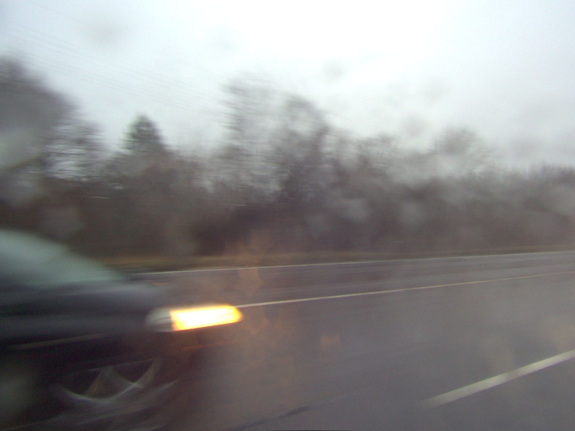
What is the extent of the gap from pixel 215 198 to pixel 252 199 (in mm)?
2255

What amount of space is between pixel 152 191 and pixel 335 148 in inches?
452

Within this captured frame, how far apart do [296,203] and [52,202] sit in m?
12.2

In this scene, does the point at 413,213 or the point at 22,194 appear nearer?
the point at 22,194

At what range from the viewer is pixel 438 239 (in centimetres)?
2478

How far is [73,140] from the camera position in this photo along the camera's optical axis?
16.9 meters

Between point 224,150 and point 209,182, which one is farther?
point 209,182

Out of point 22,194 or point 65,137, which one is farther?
point 65,137

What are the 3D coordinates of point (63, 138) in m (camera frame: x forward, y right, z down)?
(16.77, -10.09, -3.34)

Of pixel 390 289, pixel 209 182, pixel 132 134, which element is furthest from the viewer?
pixel 132 134

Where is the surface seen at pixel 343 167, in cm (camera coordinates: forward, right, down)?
(2109, 337, -276)

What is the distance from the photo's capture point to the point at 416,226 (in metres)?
27.0

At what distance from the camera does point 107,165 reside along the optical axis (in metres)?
16.1

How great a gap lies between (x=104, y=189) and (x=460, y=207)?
76.4ft

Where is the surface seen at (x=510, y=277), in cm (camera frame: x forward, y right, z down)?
(912, 601, 160)

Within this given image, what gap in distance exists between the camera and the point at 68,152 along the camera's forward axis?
17688 mm

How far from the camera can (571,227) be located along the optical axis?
30160mm

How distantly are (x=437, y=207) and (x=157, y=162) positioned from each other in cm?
2049

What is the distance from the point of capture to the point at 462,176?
32185 millimetres

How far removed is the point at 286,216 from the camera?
20191 millimetres

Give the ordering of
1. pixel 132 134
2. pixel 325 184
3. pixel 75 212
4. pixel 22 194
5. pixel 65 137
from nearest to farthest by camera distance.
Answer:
pixel 22 194 → pixel 75 212 → pixel 65 137 → pixel 325 184 → pixel 132 134

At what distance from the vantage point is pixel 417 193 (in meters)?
33.5

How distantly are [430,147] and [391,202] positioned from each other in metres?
15.9
